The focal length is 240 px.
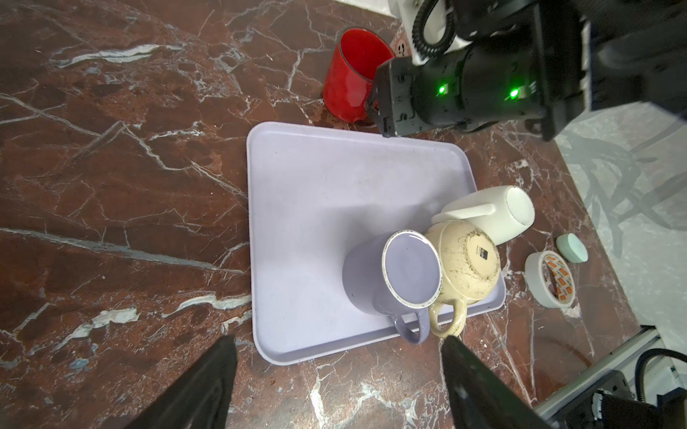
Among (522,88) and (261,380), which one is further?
(261,380)

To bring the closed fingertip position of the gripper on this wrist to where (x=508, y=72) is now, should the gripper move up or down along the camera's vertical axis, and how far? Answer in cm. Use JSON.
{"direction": "up", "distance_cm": 13.6}

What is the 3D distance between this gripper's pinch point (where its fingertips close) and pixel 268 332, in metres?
0.19

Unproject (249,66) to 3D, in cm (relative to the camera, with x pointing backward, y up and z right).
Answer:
(-34.7, 19.8, -13.4)

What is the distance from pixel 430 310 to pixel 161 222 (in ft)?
1.08

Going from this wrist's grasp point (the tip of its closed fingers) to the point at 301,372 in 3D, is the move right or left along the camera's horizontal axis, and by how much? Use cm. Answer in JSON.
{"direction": "left", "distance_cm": 4.3}

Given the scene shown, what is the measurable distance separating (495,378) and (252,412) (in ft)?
0.81

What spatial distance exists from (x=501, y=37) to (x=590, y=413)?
53.1cm

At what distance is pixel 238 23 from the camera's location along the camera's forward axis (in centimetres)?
36.2

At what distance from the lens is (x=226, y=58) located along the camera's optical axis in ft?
1.11

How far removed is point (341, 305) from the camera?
29.2 centimetres

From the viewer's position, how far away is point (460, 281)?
272 millimetres

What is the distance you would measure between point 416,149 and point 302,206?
0.23 metres

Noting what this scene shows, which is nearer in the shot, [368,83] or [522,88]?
[522,88]

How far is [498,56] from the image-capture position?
0.522 ft

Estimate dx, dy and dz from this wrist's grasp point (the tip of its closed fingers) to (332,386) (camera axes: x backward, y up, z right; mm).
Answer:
(-171, -127, -10)

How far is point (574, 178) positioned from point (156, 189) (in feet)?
2.94

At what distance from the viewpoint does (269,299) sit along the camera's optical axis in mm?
264

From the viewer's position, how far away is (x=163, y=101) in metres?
0.29

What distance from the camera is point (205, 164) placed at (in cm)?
28.5

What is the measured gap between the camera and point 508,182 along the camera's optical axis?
498 mm

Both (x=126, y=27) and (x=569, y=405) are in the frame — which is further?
(x=569, y=405)

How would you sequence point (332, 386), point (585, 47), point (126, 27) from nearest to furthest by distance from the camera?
point (585, 47) < point (332, 386) < point (126, 27)

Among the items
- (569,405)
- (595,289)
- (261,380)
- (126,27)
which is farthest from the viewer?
(595,289)

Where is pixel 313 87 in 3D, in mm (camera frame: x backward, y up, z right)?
(-380, 186, -45)

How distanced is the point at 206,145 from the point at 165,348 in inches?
8.11

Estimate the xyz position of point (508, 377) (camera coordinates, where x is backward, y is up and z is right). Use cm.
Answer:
(-35.5, -22.6, 24.6)
